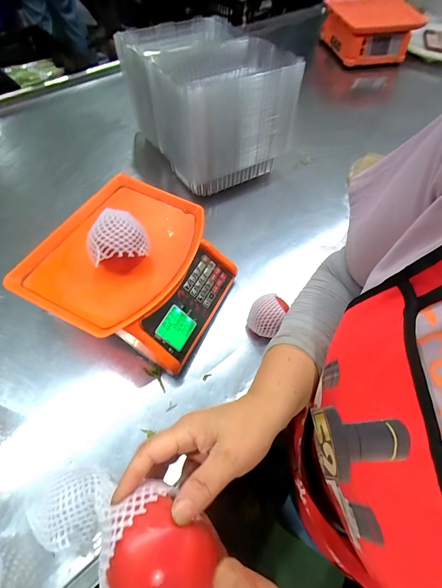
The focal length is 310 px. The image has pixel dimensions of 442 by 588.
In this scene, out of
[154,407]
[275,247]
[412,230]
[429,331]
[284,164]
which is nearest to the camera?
[429,331]

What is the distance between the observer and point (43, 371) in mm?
507

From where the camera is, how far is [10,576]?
1.229ft

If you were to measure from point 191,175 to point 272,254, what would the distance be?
257 millimetres

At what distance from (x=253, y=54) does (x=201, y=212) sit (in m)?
0.460

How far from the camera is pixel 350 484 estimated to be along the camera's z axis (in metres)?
0.232

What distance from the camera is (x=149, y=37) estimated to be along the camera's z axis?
713 millimetres

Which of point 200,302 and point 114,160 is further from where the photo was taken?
point 114,160

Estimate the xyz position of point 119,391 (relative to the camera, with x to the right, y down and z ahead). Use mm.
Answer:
(-166, 160, 502)

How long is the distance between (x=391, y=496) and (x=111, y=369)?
440 mm

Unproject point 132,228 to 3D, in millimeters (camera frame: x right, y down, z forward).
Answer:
(-127, -95, 440)

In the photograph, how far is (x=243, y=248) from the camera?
2.261ft

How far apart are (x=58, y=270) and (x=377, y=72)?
1.414m

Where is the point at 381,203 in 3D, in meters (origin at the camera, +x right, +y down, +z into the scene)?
(0.154, -0.087, 0.295)

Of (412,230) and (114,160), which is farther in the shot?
(114,160)

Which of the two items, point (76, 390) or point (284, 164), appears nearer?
point (76, 390)

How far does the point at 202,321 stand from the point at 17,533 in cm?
37.8

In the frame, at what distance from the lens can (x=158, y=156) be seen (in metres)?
0.779

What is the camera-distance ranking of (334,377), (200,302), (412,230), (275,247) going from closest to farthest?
(412,230) < (334,377) < (200,302) < (275,247)

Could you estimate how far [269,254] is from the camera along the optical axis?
0.696 m

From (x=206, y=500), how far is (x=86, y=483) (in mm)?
258

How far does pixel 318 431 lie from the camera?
294 millimetres

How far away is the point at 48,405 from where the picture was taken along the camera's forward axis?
0.491 metres
